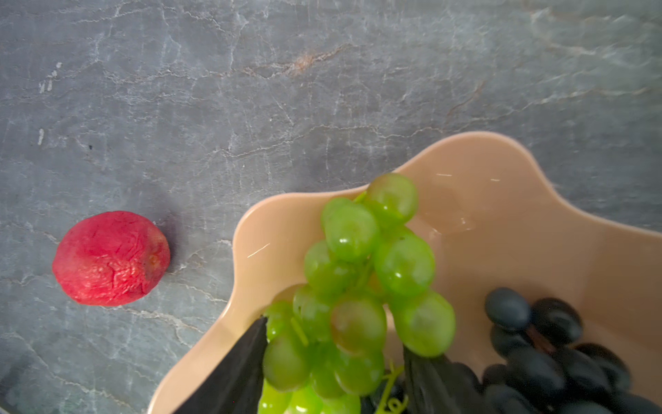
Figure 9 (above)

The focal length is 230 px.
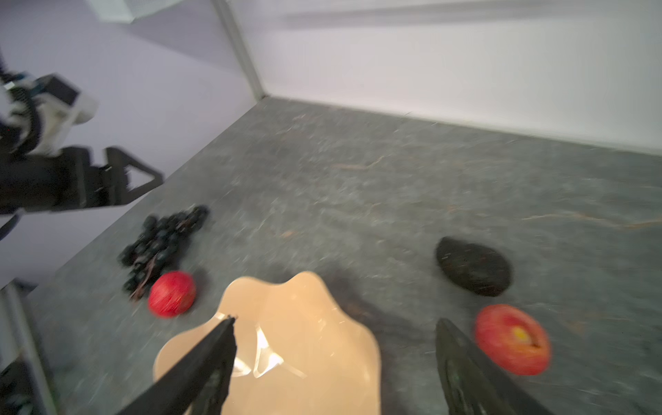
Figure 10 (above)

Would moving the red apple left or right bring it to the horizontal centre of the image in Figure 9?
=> right
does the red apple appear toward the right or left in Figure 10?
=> right
